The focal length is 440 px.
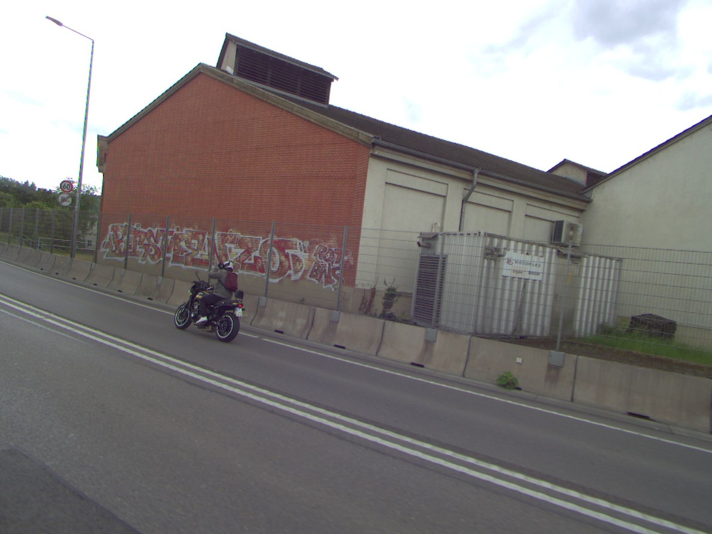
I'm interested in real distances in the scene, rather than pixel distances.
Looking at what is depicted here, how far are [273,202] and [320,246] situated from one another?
257 cm

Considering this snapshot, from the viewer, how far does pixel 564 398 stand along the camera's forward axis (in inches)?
324

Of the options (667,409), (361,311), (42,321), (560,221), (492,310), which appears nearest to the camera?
(667,409)

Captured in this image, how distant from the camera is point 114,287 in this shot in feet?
53.6

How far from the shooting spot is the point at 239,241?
16.0 meters

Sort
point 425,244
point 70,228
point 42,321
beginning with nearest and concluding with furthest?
point 42,321 → point 425,244 → point 70,228

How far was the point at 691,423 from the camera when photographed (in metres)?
7.39

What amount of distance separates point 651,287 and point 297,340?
12.8 metres

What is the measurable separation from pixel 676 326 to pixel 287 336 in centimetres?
1199

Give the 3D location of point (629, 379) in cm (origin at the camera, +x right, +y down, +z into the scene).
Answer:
(487, 193, 795)

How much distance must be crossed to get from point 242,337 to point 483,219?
10060 millimetres

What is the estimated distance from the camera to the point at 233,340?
9418 mm

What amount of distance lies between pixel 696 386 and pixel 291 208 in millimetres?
11439

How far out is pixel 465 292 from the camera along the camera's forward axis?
1109 centimetres

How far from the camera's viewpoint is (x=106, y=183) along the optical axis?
20.6 m

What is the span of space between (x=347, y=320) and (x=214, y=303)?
3220 millimetres

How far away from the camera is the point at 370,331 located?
10.4 m

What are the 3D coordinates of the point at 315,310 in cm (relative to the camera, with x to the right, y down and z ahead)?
(-106, 110, 1132)

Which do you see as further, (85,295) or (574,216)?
(574,216)

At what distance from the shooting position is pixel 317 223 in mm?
14279

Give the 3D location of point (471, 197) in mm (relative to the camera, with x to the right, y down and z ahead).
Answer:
(3924, -2287, 15248)

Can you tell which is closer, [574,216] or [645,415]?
[645,415]
